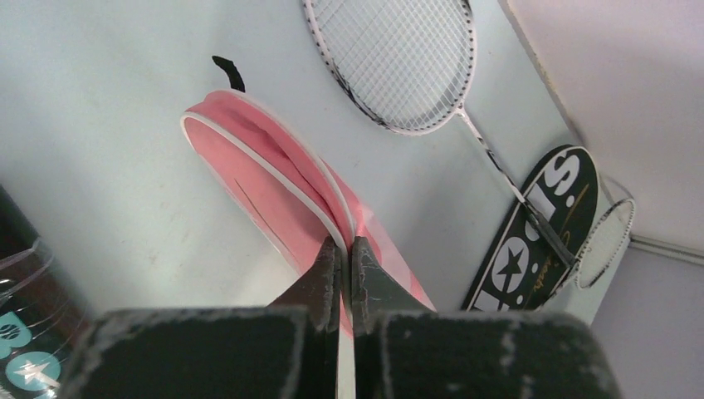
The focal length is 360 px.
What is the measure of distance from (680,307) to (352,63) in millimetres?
962

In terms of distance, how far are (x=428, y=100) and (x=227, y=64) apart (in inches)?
9.26

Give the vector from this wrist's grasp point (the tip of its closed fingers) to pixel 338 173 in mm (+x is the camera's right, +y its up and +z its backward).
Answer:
(-15, 47, -236)

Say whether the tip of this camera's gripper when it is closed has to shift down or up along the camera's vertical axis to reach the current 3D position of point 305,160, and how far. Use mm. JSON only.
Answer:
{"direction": "up", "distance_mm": 32}

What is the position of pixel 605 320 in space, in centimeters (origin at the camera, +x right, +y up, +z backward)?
(64.1, -30.6, -90.2)

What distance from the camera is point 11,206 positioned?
0.734ft

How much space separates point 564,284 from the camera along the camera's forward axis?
0.698 m

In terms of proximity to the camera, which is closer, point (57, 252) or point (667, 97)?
point (57, 252)

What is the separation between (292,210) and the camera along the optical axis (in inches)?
5.89

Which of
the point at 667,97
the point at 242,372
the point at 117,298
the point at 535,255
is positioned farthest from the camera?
the point at 535,255

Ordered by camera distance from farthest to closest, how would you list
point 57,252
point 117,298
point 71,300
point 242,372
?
1. point 117,298
2. point 57,252
3. point 71,300
4. point 242,372

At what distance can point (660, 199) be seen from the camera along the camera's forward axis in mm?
717

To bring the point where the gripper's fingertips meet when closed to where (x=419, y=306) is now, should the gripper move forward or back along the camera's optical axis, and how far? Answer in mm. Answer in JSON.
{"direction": "back", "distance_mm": 73}

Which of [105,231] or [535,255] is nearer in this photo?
[105,231]

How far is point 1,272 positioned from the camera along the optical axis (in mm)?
205

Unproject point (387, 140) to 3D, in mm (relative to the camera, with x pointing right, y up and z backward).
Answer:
(37, 69, -411)

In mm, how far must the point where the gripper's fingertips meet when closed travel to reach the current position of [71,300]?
221

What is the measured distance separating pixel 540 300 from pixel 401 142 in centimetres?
45.4

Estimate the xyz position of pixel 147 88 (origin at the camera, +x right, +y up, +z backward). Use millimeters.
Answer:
(-161, 87, -275)

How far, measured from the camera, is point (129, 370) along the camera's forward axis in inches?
1.20

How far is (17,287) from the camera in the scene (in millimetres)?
210

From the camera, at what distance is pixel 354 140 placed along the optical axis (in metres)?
0.387

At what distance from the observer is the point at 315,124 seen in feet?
1.177

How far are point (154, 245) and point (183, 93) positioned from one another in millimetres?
129

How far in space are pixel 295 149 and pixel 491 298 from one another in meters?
0.533

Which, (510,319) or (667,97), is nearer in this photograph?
(510,319)

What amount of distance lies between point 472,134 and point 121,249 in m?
0.425
